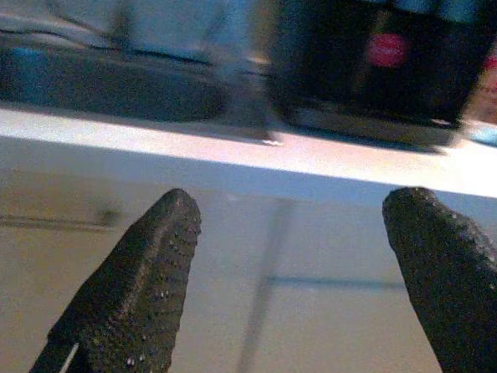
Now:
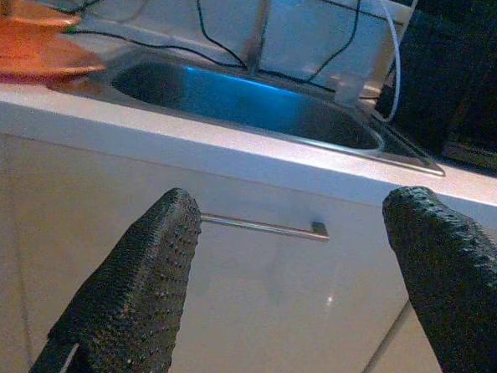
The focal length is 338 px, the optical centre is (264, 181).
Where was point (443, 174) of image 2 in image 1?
[276, 144]
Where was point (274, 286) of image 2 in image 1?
hidden
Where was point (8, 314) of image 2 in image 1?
out of view
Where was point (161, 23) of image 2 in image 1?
[19, 9]
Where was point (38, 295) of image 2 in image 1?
out of view
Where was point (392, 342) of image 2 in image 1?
[262, 344]
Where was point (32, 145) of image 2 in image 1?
out of view
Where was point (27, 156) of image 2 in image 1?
out of view
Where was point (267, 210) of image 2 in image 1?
[20, 206]
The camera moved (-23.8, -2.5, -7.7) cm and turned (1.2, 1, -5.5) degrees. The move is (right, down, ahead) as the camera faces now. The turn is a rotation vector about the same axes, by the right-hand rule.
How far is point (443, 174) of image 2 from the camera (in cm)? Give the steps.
Same point in image 1: (276, 144)
Lens distortion: small
Corrected for the turn = (276, 144) rotated by (-1.2, -1, 5.5) degrees = (273, 152)
Parallax in x = 273 − 443 = -170 px
Pixels from centre = 273 − 264 = 9 px
Depth = (focal length × move right − pixels from centre × move ahead) ÷ parallax = (338 × (-23.8) − 9 × (-7.7)) ÷ (-170) = (-8044.4 − (-69.3)) ÷ (-170) = -7975.1 ÷ (-170) = 46.9 cm
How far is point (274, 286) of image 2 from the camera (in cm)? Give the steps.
Same point in image 1: hidden, so can't triangulate
Depth by eye ≈ 44.8 cm
